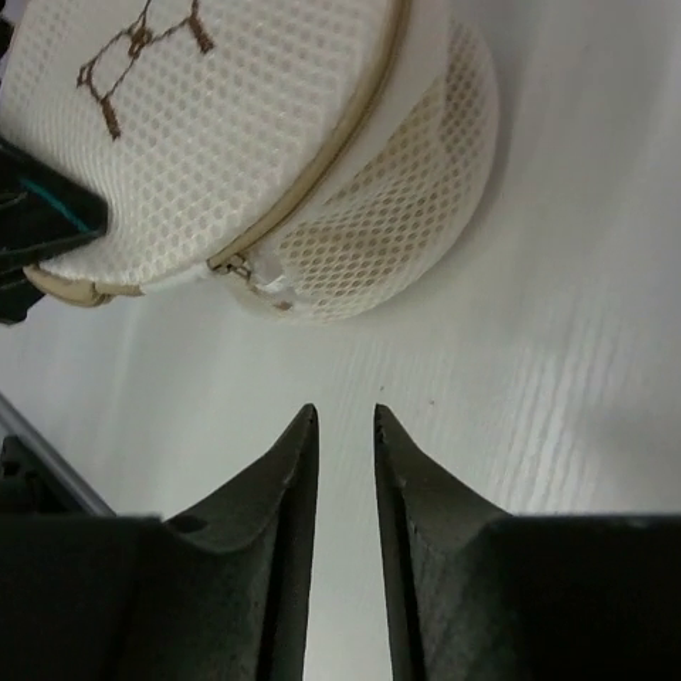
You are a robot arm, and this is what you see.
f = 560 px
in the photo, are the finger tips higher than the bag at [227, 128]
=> no
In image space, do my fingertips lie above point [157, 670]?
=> yes
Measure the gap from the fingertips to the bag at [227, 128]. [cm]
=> 8.8 cm
